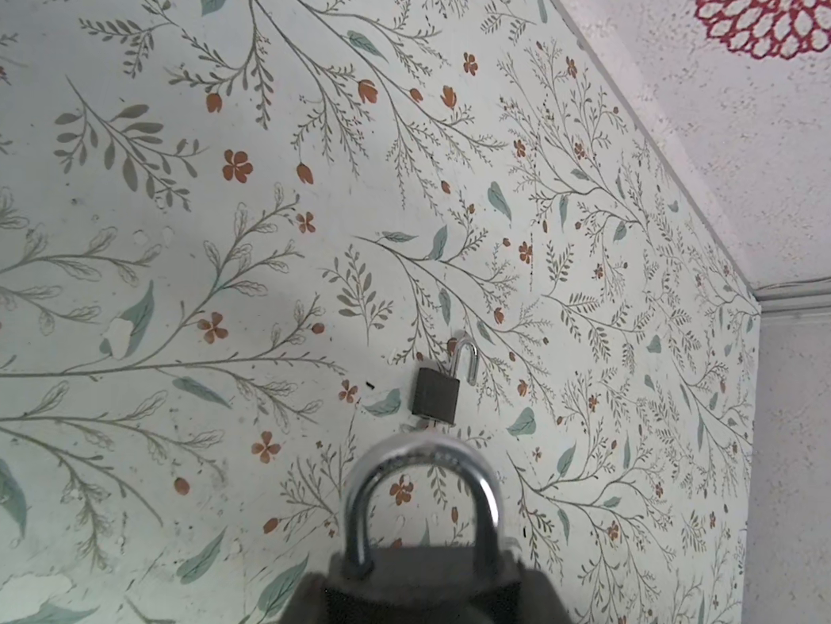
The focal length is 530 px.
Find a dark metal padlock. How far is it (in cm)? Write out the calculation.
Pixel: (421, 604)
Edge pixels: (326, 582), (517, 591)
Span in pixels = sqrt((517 - 326)^2 + (591 - 582)^2) = 191 px
True span: about 3.1 cm
Depth = focal length * true span / span in pixels = 530 * 3.1 / 191 = 8.6 cm
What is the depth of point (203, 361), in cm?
25.6
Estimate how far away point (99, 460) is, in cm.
22.4
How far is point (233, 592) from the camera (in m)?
0.253
